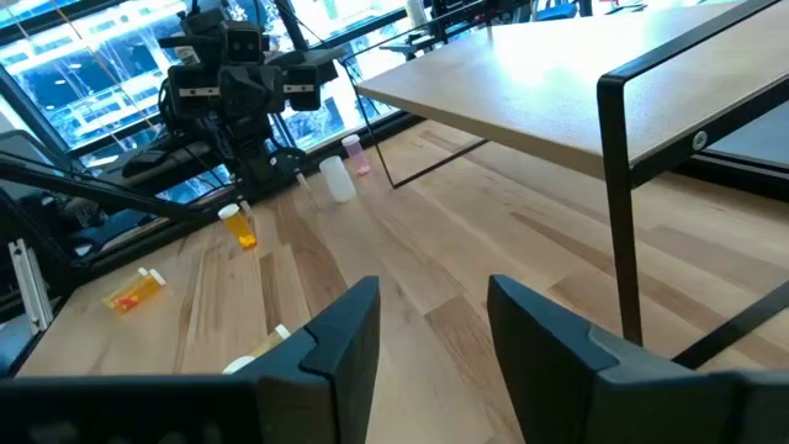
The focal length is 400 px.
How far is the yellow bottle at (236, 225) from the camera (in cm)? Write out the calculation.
Physical size ≈ 6.6 cm
Edge pixels: (226, 206), (249, 248)
Size in pixels = √((249 − 226)² + (248 − 206)²) = 48 px
Distance = focal length × physical size ÷ size in pixels = 400 × 6.6 ÷ 48 = 55.0 cm
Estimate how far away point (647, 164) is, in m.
0.157
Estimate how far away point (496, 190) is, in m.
0.450
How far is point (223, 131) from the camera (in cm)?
65.1
